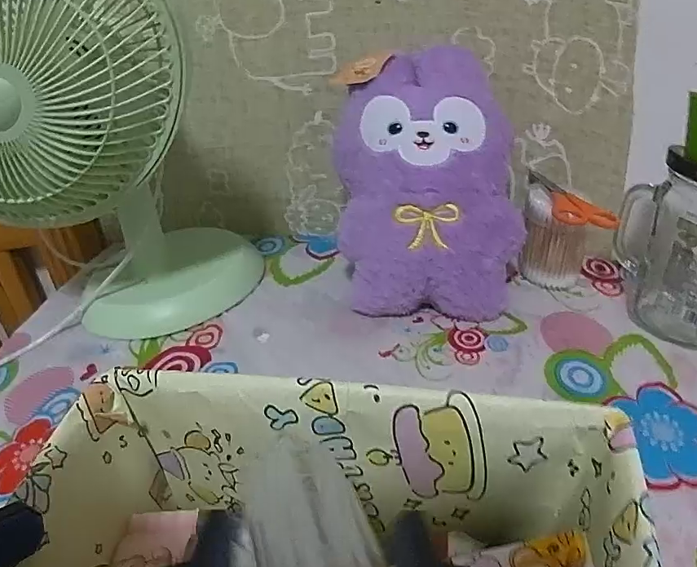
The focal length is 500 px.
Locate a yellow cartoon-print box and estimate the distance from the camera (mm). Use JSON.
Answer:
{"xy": [357, 399], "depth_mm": 157}

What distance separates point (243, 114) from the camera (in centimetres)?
46.0

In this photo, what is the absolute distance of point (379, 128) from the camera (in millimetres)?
359

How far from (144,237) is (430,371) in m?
0.257

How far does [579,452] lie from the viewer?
0.146 metres

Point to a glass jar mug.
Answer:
(691, 248)

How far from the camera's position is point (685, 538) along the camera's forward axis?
191 millimetres

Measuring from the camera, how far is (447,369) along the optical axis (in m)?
0.316

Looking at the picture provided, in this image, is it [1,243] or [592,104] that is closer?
[592,104]

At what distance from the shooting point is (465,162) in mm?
343

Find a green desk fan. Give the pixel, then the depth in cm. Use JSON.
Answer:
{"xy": [47, 109], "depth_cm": 24.4}

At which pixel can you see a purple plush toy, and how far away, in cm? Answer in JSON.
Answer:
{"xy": [430, 199], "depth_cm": 34.0}

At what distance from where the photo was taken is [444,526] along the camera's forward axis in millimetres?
170

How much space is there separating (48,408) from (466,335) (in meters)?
0.305

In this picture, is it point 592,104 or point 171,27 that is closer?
point 171,27

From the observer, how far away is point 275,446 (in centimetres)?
16.6

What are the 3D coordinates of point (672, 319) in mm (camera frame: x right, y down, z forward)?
(244, 13, 321)

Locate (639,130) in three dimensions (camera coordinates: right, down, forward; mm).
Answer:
(262, -153, 390)

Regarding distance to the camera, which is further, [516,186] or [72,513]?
[516,186]

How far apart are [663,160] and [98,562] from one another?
20.17 inches

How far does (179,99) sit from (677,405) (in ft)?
1.205
